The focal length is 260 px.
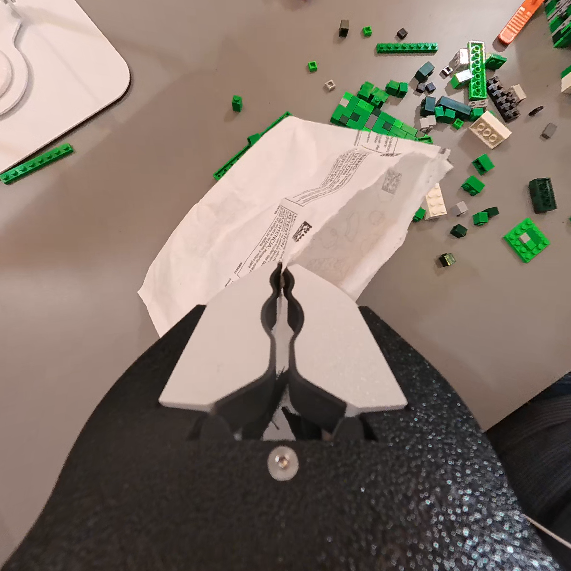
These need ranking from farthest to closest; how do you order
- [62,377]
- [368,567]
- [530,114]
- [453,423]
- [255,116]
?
[530,114]
[255,116]
[62,377]
[453,423]
[368,567]

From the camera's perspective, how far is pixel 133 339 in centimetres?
22.0

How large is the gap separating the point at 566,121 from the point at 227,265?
0.385 m

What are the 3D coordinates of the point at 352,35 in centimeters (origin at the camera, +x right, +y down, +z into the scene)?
(6.9, -26.0, 26.8)

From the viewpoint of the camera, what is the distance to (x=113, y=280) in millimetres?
224

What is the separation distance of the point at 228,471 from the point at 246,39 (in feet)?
1.161

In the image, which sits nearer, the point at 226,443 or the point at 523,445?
the point at 226,443

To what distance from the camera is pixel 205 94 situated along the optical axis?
0.249 meters

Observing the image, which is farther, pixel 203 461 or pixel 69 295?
pixel 69 295

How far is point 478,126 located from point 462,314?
18.8 centimetres

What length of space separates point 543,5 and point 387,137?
34.0 cm

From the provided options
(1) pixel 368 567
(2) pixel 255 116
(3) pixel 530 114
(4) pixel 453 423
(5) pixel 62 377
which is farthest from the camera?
(3) pixel 530 114

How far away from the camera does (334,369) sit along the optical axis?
7.3 centimetres

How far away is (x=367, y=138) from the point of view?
169mm

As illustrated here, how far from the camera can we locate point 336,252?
0.450 feet

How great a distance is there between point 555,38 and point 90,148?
0.495 metres

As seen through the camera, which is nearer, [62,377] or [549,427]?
[62,377]

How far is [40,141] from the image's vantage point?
22.7cm

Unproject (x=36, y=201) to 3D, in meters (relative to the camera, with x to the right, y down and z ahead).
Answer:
(-0.222, -0.075, 0.225)

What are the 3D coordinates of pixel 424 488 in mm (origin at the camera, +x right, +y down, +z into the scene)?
(25, 36, 47)

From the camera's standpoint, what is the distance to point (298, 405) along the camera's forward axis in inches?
2.95

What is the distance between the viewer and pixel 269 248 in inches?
5.58

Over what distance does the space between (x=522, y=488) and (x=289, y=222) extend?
1.116 feet
